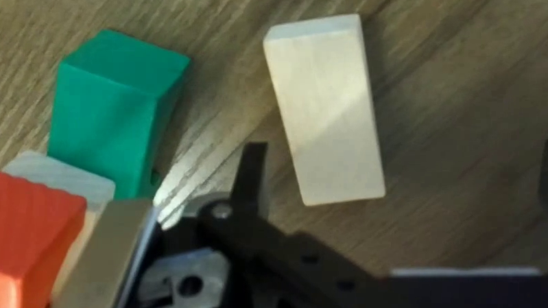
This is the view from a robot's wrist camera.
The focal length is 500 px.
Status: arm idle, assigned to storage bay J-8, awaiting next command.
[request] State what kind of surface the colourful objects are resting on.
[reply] A brown wood-grain surface
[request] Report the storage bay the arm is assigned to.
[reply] The arm is assigned to storage bay J-8.
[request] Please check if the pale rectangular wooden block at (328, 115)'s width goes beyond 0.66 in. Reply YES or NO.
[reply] YES
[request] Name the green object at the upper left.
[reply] A green block
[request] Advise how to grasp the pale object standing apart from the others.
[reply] Grip it across its narrower width
